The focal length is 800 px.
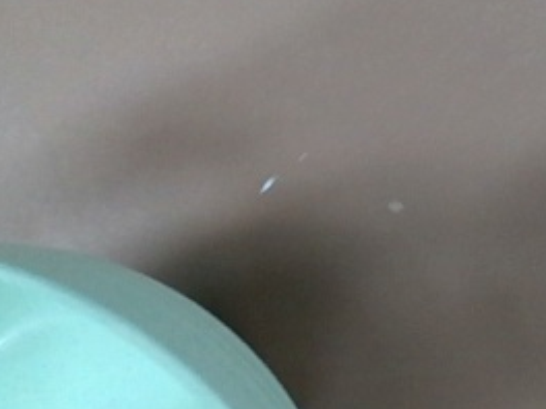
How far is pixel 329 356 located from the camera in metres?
0.335

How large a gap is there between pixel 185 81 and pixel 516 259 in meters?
0.151

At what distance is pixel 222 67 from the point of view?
333mm

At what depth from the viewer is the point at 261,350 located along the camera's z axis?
1.125ft

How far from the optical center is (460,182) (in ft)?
1.008

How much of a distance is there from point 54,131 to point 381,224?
142mm

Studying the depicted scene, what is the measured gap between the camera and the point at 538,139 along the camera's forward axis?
11.62 inches

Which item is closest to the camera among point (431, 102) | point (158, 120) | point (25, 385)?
point (25, 385)

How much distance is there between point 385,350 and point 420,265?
1.55 inches

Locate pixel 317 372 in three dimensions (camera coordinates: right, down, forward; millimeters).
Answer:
(19, 72, 338)

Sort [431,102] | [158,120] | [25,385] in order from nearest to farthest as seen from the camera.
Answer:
1. [25,385]
2. [431,102]
3. [158,120]

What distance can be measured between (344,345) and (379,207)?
0.060 m

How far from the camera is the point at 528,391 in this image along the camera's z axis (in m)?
0.311

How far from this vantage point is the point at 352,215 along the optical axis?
32.2 centimetres

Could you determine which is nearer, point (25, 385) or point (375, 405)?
point (25, 385)

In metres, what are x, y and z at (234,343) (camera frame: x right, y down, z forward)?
(-0.007, 0.029, 0.165)

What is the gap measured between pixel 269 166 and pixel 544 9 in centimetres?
12.3

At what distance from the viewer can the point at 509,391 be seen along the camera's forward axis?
1.029 feet

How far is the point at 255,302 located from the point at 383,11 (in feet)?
0.423

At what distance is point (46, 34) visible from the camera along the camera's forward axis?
34.6 cm

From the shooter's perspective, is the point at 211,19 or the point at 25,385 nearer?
the point at 25,385

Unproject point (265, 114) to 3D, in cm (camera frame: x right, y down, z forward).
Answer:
(-0.2, -3.6, 33.0)
